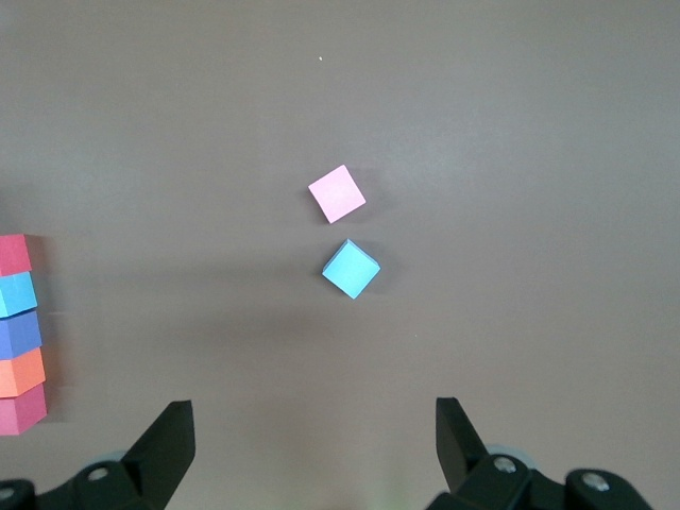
Operator: width of the pink block @ (x=336, y=191) more than 0.9 in? Return a boolean.
Robot: true
Operator: Determine whether the red block @ (x=15, y=260) must move left or right to become horizontally centred in the image.
Robot: right
Operator: The pink block @ (x=336, y=191) is the destination. Which way should the light blue block @ (x=17, y=296) be pushed: left or right?
Robot: right
Operator: In image coordinates, must the pink block @ (x=336, y=191) move up or down to reach the light blue block @ (x=17, y=296)?
Robot: down
